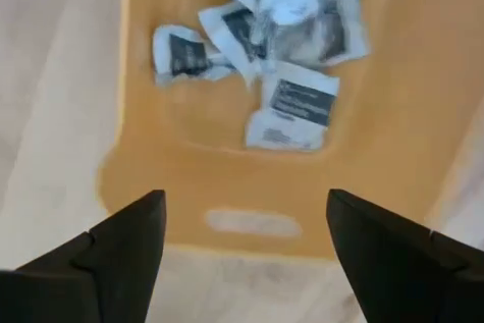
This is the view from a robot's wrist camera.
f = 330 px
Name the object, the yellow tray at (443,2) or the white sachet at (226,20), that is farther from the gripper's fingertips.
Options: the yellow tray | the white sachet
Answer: the yellow tray
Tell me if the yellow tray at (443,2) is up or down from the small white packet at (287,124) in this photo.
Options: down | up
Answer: up
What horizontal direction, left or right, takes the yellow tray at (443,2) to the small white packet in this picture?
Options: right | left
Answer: left
